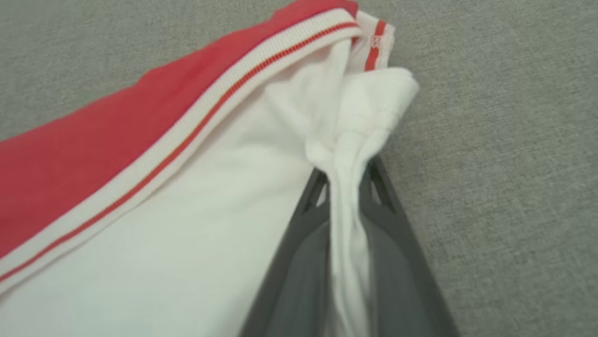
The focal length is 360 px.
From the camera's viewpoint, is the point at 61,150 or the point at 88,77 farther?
the point at 88,77

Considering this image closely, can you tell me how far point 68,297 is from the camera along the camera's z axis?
12.8cm

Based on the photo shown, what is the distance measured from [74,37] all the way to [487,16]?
0.737ft

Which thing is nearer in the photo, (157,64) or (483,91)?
(483,91)

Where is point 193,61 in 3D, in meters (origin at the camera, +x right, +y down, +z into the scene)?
(-0.047, -0.048, 0.161)

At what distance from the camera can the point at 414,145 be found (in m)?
0.129

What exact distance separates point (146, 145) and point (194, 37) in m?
0.073

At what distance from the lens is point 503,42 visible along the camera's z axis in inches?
5.67

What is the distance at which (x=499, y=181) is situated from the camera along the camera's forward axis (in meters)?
0.116

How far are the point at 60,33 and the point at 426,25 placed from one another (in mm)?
209

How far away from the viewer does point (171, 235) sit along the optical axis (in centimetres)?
12.8

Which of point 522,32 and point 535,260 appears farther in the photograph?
point 522,32

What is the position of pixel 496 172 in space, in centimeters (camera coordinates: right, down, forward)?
(6.9, 0.2, 11.8)

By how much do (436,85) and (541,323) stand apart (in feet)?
0.293

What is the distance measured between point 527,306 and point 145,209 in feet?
0.415

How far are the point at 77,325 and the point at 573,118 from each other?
18.5 cm

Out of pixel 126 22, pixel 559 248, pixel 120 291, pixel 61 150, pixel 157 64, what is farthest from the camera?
pixel 126 22

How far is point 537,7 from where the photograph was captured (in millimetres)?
150

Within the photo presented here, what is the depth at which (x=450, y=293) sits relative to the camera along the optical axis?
105mm

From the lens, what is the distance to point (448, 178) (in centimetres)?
12.0

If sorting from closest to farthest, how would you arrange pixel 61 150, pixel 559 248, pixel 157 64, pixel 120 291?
pixel 559 248 → pixel 120 291 → pixel 61 150 → pixel 157 64

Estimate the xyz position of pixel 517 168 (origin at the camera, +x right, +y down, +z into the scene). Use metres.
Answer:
(0.076, 0.000, 0.117)

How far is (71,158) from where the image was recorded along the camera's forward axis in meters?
0.151
